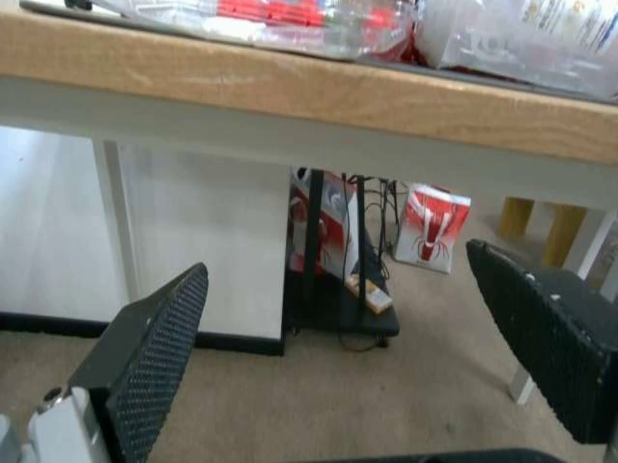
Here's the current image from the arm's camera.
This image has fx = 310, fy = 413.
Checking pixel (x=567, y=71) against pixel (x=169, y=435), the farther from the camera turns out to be pixel (x=169, y=435).
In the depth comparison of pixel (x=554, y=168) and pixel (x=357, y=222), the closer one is pixel (x=554, y=168).
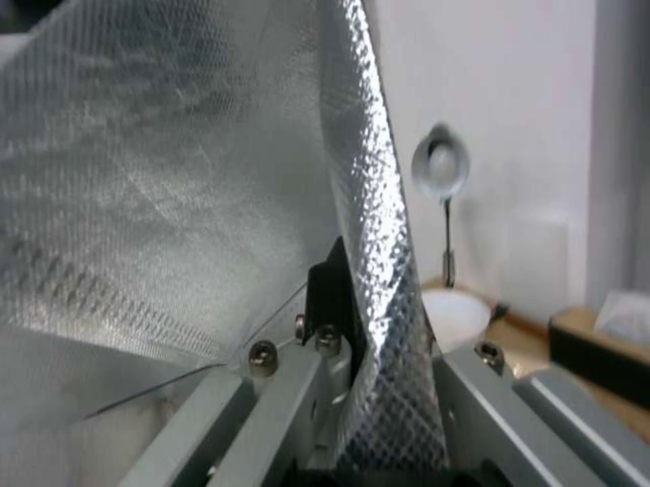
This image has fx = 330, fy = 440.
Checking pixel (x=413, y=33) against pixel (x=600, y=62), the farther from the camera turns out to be pixel (x=413, y=33).
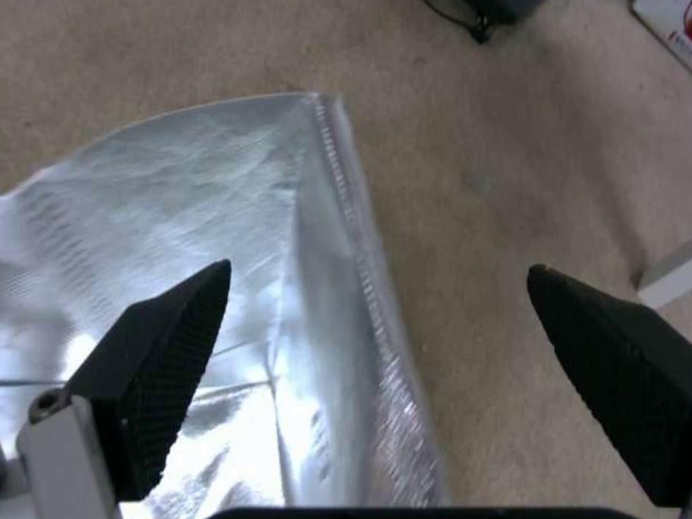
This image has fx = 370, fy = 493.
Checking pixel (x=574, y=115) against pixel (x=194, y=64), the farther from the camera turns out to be pixel (x=574, y=115).
